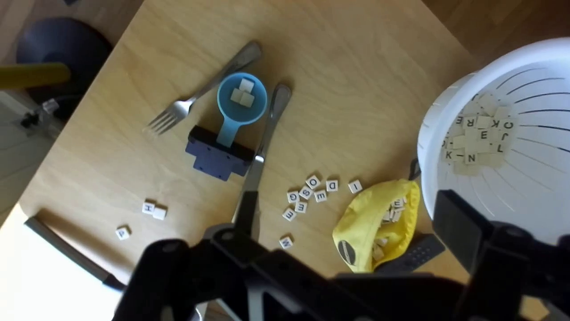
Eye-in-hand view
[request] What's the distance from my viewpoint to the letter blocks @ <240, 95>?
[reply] I'd say 48.1 cm.
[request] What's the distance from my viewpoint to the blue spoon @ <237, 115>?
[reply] I'd say 47.5 cm.
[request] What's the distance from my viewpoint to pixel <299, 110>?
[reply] I'd say 50.3 cm.
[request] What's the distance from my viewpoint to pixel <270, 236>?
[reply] I'd say 57.1 cm.
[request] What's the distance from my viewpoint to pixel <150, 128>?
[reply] I'd say 50.2 cm.
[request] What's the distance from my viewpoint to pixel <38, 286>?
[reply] I'd say 58.8 cm.
